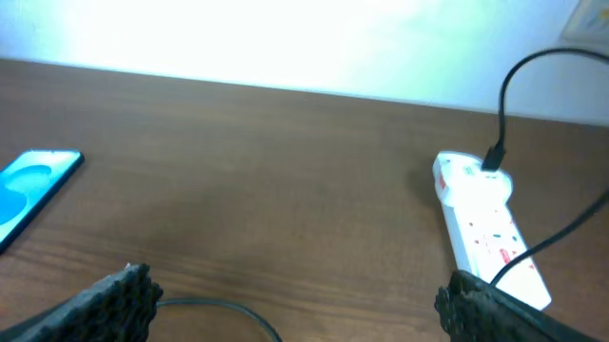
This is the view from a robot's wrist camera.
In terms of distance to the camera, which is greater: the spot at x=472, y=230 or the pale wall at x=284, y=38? The pale wall at x=284, y=38 sits farther back.
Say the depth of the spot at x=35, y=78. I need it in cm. Maybe 56.4 cm.
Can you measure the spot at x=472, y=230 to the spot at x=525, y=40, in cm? Around 37.1 cm.
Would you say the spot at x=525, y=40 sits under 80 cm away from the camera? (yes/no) Yes.
